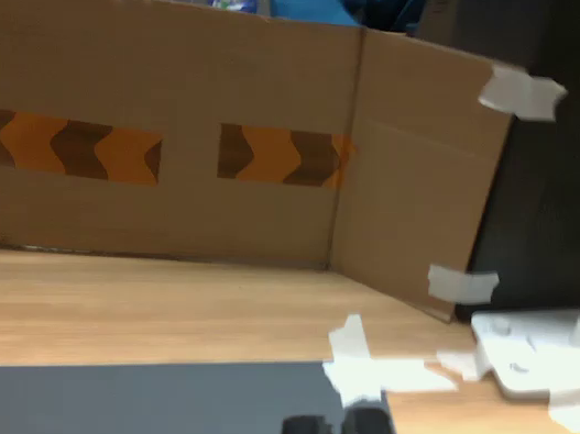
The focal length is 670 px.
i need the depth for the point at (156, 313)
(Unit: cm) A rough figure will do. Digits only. 54
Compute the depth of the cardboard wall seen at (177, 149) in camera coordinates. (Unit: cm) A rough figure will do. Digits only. 54
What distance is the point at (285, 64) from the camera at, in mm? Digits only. 503
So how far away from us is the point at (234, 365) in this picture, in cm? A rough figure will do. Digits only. 50
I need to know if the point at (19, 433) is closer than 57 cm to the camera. Yes
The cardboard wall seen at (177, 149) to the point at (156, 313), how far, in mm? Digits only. 132
